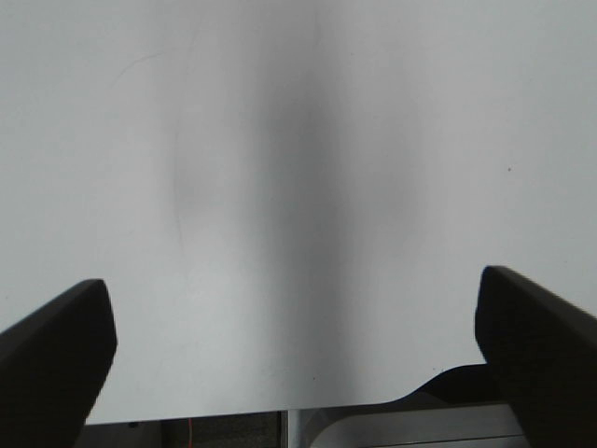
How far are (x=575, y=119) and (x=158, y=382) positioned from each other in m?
0.331

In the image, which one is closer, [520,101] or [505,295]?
[505,295]

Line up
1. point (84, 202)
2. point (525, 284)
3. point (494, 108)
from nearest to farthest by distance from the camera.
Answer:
point (525, 284)
point (84, 202)
point (494, 108)

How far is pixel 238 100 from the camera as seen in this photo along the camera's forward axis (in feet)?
0.954

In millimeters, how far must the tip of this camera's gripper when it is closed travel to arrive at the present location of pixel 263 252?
184

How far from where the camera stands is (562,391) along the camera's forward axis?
89 mm

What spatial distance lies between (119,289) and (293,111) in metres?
0.159

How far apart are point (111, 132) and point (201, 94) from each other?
59 mm

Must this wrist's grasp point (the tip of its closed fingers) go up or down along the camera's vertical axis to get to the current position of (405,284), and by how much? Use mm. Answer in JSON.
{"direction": "down", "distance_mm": 24}

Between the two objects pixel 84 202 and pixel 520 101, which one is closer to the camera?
pixel 84 202

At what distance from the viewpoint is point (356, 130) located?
0.302m

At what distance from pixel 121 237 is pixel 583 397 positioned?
10.44 inches

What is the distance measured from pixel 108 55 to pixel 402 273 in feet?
0.766

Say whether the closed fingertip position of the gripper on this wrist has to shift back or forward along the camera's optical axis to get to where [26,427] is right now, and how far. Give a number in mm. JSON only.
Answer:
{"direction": "back", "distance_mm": 36}

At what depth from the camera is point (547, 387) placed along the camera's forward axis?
3.71 inches

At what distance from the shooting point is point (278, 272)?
0.306 metres

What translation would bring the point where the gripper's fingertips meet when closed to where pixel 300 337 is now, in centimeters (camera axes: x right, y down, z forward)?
(0.3, 5.9, 19.2)

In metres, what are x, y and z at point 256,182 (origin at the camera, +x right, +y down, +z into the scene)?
(-0.026, -0.014, 0.298)

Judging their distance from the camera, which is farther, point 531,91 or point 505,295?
point 531,91

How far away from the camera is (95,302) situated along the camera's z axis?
0.111 metres

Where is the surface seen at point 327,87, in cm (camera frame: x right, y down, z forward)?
(2.0, -7.5, 29.6)

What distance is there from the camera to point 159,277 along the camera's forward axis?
29.8 centimetres

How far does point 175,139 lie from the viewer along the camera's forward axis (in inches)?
11.39

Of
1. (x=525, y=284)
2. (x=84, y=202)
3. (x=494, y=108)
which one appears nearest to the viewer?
(x=525, y=284)

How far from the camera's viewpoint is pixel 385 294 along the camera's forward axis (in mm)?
317

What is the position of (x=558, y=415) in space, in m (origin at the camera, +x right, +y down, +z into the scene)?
(0.051, 0.041, 0.090)

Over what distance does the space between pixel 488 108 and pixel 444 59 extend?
4.5 centimetres
